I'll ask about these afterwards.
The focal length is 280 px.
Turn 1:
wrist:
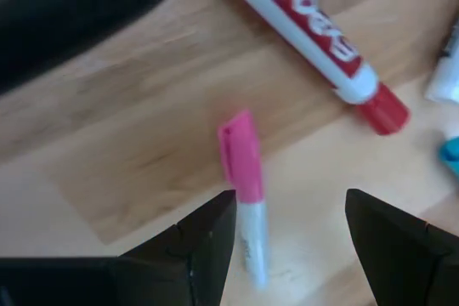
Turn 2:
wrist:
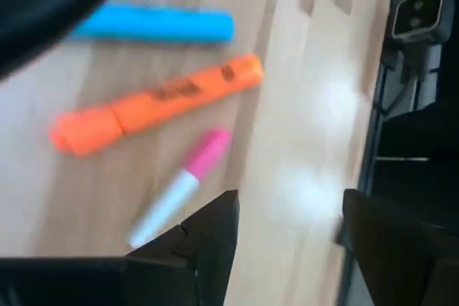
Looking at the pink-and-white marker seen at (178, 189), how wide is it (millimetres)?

Width-wise, the pink-and-white marker seen at (178, 189) comes in at 15 mm.

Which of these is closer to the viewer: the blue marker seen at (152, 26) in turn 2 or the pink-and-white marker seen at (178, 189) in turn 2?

Of the two, the blue marker seen at (152, 26) in turn 2 and the pink-and-white marker seen at (178, 189) in turn 2, the one nearest the camera is the blue marker.

